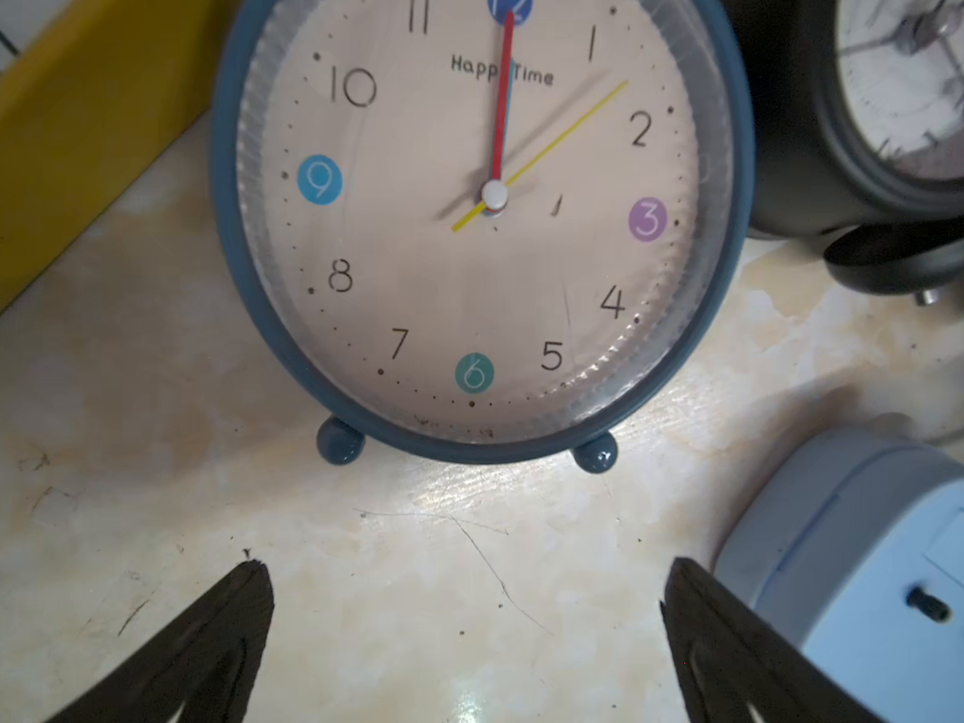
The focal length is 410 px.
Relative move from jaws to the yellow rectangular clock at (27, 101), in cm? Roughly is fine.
8 to the left; 9 up; 3 forward
